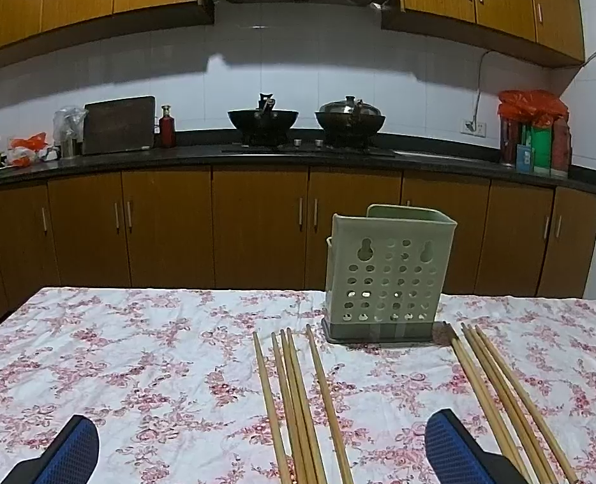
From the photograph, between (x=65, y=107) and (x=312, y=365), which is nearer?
(x=312, y=365)

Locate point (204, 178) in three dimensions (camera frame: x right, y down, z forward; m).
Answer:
(-0.358, -0.252, 1.494)

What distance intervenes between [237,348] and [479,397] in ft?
0.828

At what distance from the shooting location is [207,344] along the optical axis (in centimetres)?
40.4

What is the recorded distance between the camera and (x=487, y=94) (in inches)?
78.12

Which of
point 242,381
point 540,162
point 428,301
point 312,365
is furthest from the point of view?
point 540,162

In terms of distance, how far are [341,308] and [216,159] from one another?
3.922ft

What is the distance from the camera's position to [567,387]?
334 mm

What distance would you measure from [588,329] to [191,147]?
70.04 inches

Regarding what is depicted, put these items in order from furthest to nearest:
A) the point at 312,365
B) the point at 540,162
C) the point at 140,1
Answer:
the point at 540,162 → the point at 140,1 → the point at 312,365

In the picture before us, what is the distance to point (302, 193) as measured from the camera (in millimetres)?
1532

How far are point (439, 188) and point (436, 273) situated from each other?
1.249 meters

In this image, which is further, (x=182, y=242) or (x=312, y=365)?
(x=182, y=242)

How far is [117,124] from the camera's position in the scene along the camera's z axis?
6.173 feet

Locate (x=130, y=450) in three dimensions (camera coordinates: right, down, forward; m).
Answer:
(-0.124, 0.152, 0.243)

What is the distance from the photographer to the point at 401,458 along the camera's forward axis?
0.833ft

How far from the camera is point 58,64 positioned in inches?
71.46

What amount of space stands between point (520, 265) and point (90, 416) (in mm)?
1851

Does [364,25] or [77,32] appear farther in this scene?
[364,25]

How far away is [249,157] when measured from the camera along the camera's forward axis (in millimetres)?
1486

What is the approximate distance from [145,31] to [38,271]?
1373mm

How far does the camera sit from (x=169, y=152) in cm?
166.4

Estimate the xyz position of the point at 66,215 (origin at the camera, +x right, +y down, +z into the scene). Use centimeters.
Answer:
(-98.9, -14.8, 149.1)
